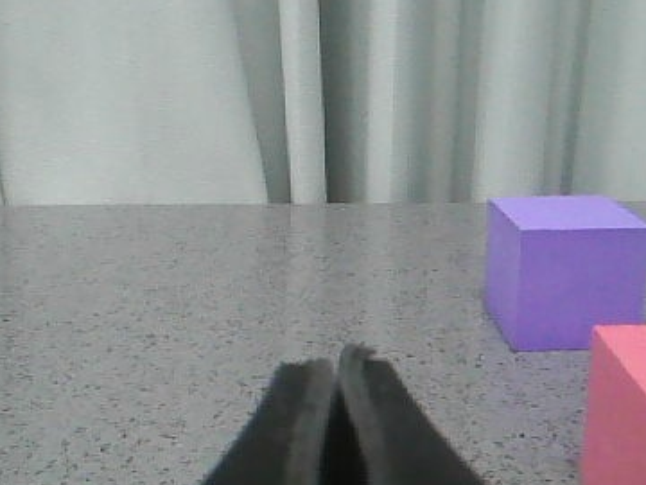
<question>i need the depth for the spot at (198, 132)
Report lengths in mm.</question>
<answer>Somewhere near 647 mm.</answer>
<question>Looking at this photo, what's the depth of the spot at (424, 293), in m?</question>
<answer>I'd estimate 0.484 m.</answer>
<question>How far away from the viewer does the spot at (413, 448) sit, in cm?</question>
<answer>Roughly 9.0 cm from the viewpoint.</answer>
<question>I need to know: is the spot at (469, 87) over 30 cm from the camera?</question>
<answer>yes</answer>
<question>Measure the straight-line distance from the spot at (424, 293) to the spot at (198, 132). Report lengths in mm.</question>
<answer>It's about 246 mm.</answer>
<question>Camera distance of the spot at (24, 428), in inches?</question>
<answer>The camera is 13.6 in from the spot at (24, 428).</answer>
